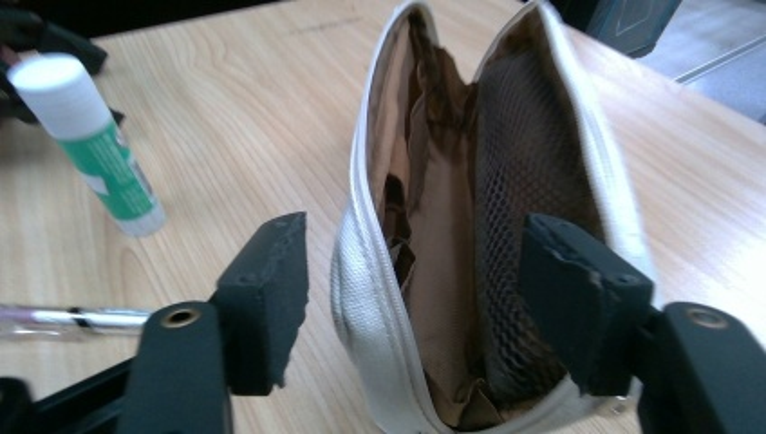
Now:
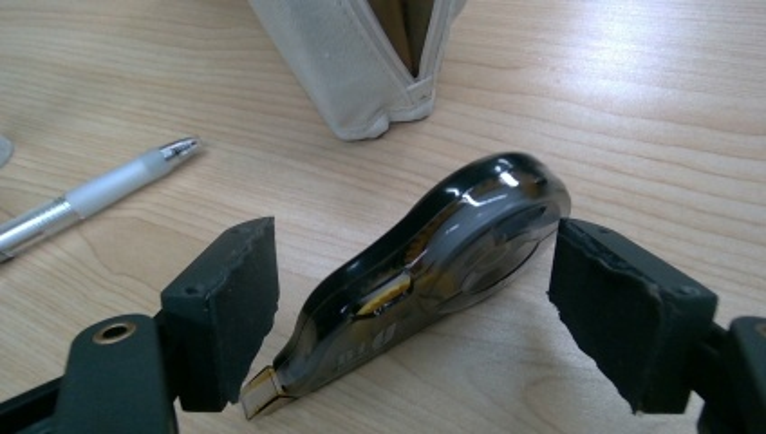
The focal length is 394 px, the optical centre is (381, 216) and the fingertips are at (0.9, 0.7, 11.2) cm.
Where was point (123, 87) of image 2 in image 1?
[260, 218]
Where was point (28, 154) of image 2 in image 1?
[167, 235]
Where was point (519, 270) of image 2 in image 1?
out of view
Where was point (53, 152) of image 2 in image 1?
[182, 247]
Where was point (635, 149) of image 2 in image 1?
out of view
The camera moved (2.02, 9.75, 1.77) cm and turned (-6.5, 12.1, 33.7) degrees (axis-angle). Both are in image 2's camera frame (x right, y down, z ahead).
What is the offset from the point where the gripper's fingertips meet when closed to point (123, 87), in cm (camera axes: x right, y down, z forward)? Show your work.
Match in image 1: (260, 218)
Lens distortion: small
Corrected for the turn = (260, 218) rotated by (6.5, -12.1, -33.7) degrees = (178, 272)
Disparity in y = 272 - 87 = 185 px
Pixels from centre = 272 - 216 = 56 px
Depth = (focal length * move down - pixels from centre * move ahead) / disparity = (394 * 9.75 - 56 * 1.77) / 185 = (3841.5 - 99.12) / 185 = 3742.38 / 185 = 20.2 cm
Right of the camera ~ -13.4 cm
Down from the camera ~ -6.7 cm
From the fingertips = (right, down, depth) - fingertips = (-13.4, -6.7, 20.2) - (0.9, 0.7, 11.2) = (-14.3, -7.4, 9.0) cm
Between the fingers? no
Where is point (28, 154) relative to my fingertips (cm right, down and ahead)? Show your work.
Match in image 1: (167, 235)
Lens distortion: small
Corrected for the turn = (167, 235) rotated by (6.5, -12.1, -33.7) degrees = (96, 348)
Disparity in y = 348 - 154 = 194 px
Pixels from centre = 348 - 216 = 132 px
Depth = (focal length * move down - pixels from centre * move ahead) / disparity = (394 * 9.75 - 132 * 1.77) / 194 = (3841.5 - 233.64) / 194 = 3607.86 / 194 = 18.6 cm
Right of the camera ~ -16.9 cm
Down from the camera ~ -3.0 cm
From the fingertips = (right, down, depth) - fingertips = (-16.9, -3.0, 18.6) - (0.9, 0.7, 11.2) = (-17.8, -3.7, 7.4) cm
Between the fingers? no
